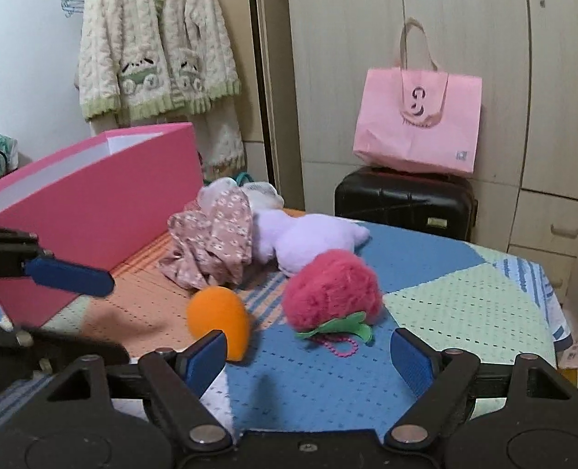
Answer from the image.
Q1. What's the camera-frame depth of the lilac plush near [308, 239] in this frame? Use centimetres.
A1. 26.9

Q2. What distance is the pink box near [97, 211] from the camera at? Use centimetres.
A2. 29.5

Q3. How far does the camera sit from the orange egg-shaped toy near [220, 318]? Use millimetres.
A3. 199

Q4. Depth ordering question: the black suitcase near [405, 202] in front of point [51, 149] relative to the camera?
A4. Yes

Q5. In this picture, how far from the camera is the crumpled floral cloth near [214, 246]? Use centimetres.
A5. 25.3

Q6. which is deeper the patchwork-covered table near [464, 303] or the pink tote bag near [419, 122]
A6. pink tote bag

